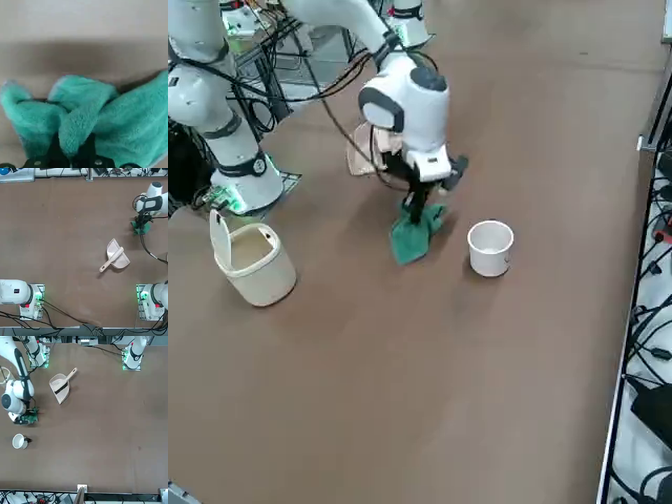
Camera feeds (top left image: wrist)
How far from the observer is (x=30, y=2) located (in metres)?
0.141

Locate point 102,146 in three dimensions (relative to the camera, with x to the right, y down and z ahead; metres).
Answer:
(0.016, 0.053, 0.148)

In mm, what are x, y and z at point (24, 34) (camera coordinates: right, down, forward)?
(-49, -41, 148)

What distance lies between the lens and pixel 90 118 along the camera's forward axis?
133 millimetres

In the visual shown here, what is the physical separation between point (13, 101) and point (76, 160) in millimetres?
80

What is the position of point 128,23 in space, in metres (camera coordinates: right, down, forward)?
(0.037, -0.050, 0.147)

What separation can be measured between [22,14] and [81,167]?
0.123 meters

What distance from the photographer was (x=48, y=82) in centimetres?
16.1

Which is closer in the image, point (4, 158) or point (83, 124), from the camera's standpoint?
point (83, 124)

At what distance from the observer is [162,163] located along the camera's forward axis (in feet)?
0.628

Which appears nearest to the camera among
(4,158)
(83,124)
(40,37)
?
(83,124)

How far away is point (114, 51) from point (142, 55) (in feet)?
0.082

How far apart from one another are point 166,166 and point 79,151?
128mm

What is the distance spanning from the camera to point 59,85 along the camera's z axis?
156mm

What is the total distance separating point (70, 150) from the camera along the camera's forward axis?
11.7cm

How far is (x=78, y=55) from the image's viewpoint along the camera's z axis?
15.4cm

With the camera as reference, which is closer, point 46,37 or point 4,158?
point 46,37

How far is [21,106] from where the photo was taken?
0.491 ft

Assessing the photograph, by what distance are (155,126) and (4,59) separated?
0.144 metres

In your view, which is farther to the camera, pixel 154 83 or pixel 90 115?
pixel 154 83

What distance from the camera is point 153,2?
143 mm

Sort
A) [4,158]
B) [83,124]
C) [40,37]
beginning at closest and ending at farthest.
[83,124]
[40,37]
[4,158]

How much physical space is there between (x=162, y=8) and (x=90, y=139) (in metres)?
0.120
